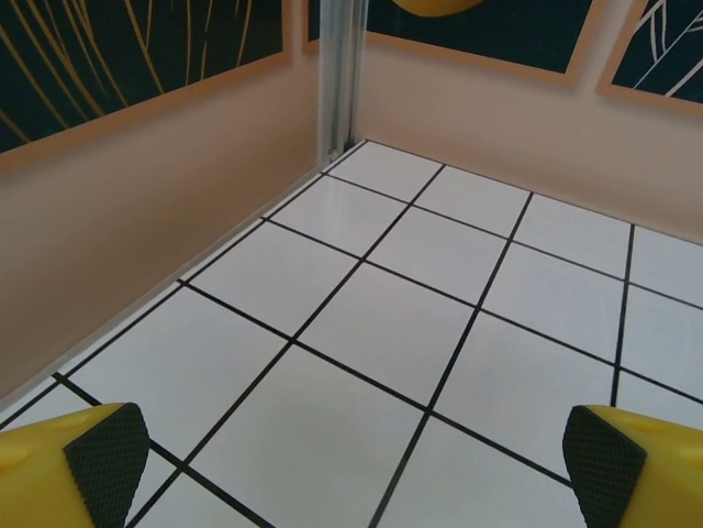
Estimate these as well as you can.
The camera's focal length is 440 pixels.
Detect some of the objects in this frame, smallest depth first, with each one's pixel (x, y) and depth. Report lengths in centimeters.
- framed botanical picture: [75, 72]; 26.2 cm
- framed botanical picture: [656, 58]; 37.1 cm
- framed botanical picture: [542, 40]; 40.4 cm
- metal corner post: [343, 22]; 45.8 cm

